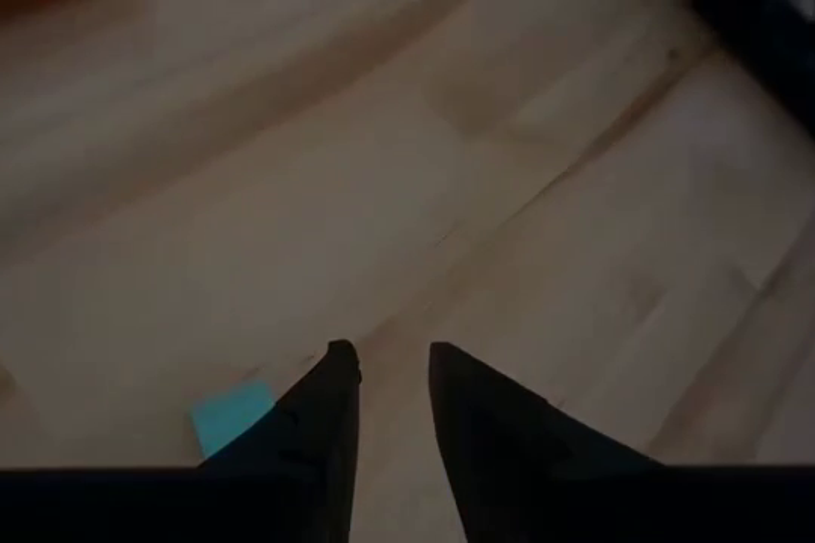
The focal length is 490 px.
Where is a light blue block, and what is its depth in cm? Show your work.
Location: (224, 415)
Opposite edges: (198, 433), (267, 387)
Span in pixels = sqrt((267 - 198)^2 + (433 - 387)^2) = 83 px
True span: about 3.2 cm
Distance from the camera = focal length * true span / span in pixels = 490 * 3.2 / 83 = 18.9 cm
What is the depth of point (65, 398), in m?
0.185
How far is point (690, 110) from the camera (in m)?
0.352
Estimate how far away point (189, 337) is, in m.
0.205
